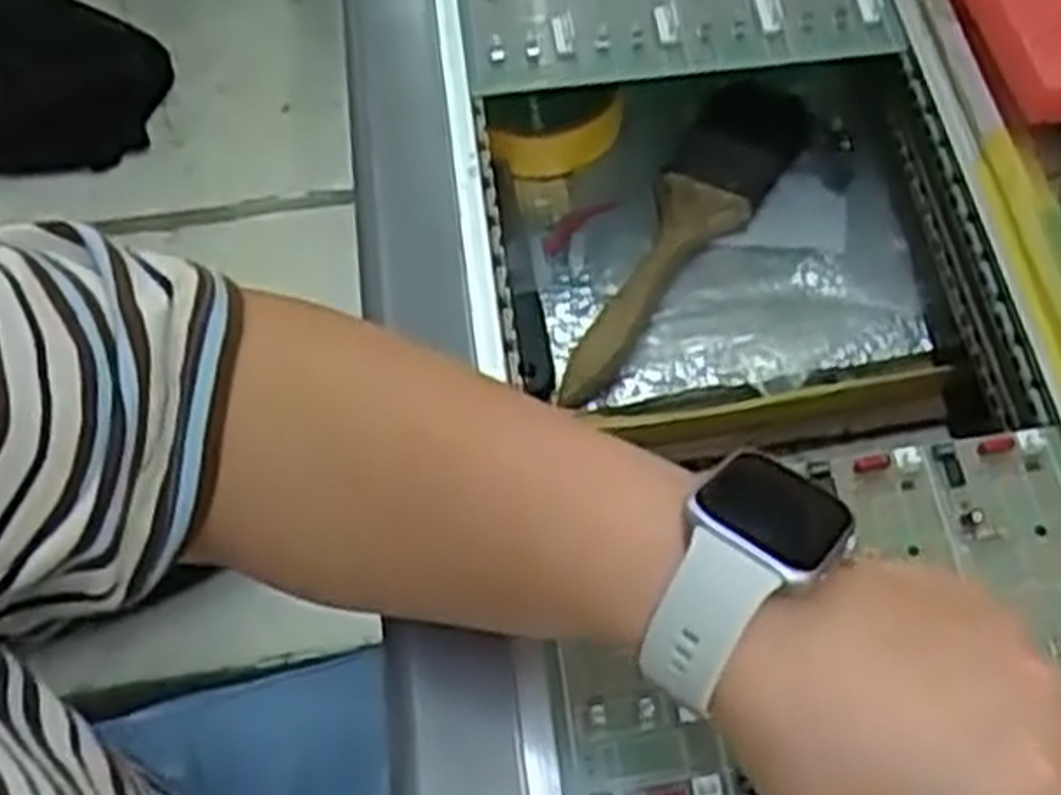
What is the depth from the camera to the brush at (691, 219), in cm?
57.1
